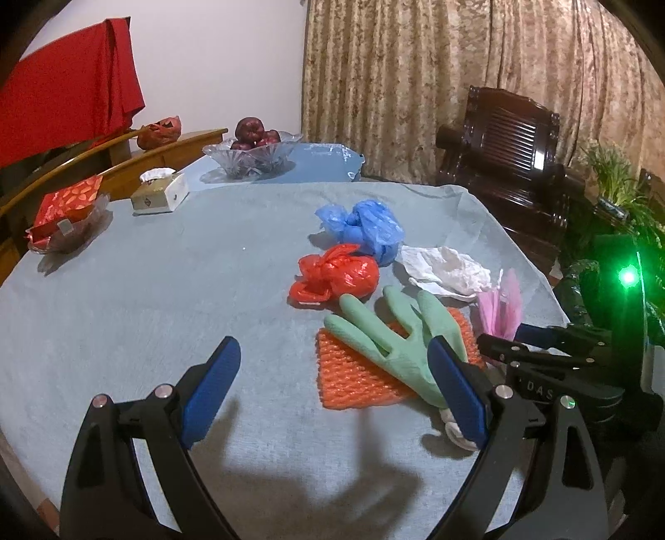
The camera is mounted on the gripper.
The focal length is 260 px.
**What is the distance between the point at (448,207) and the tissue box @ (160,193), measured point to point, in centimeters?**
55.4 centimeters

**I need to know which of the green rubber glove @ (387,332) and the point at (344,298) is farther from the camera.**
the point at (344,298)

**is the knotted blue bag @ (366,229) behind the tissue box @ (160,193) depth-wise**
no

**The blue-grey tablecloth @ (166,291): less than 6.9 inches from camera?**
no

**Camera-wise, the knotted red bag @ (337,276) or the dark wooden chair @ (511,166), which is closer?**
the knotted red bag

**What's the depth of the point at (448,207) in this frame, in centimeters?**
42.0 centimeters

